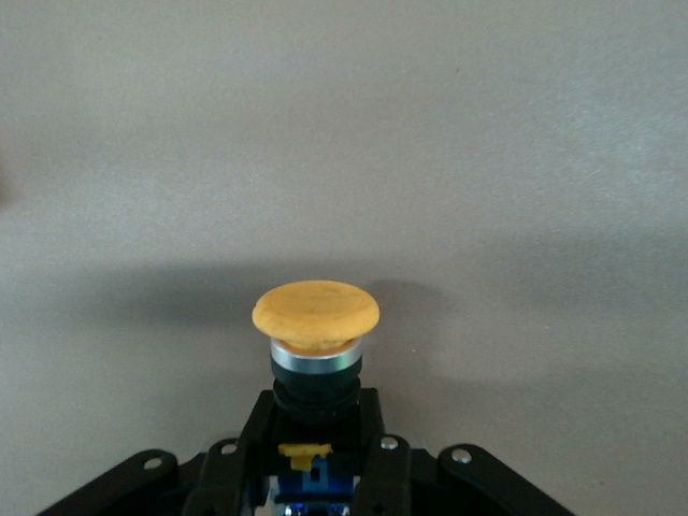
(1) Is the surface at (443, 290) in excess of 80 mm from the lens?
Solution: Yes.
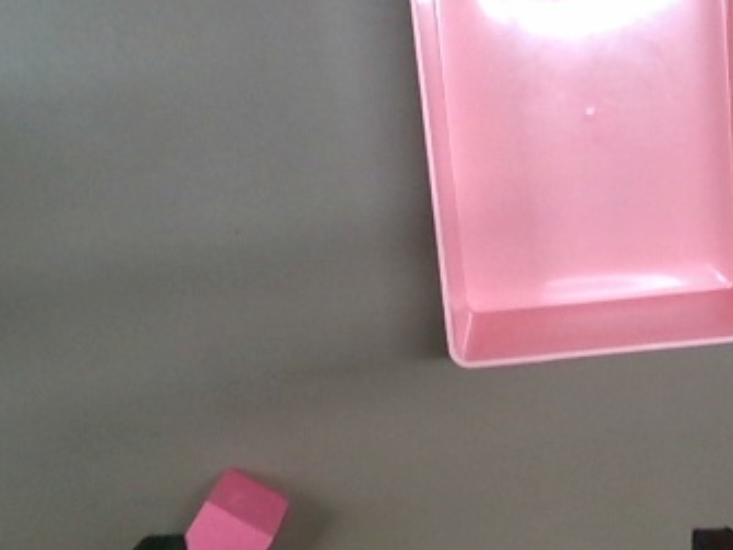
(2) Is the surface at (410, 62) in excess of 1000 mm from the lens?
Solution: No.
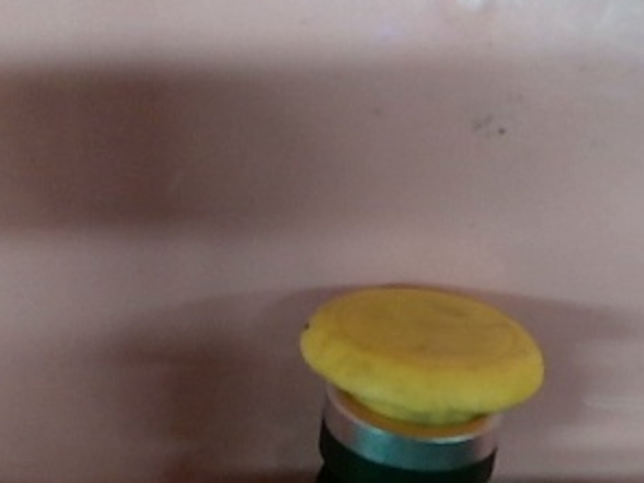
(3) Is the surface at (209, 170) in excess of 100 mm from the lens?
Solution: Yes.
